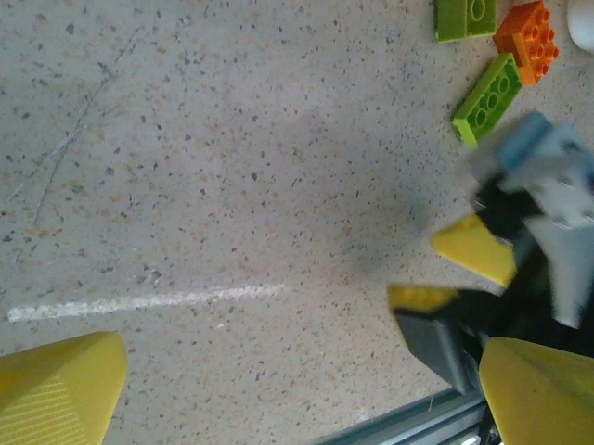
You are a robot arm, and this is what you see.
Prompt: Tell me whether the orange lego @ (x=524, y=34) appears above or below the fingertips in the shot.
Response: The orange lego @ (x=524, y=34) appears above the fingertips in the shot.

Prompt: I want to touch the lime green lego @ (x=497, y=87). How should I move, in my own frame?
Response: About 13.8 centimeters right, 4.2 centimeters up and 20.6 centimeters forward.

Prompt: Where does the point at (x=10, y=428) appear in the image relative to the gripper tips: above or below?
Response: The point at (x=10, y=428) appears below the gripper tips in the image.

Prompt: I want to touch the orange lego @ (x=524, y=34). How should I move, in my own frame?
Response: About 15.4 centimeters right, 7.6 centimeters up and 21.7 centimeters forward.

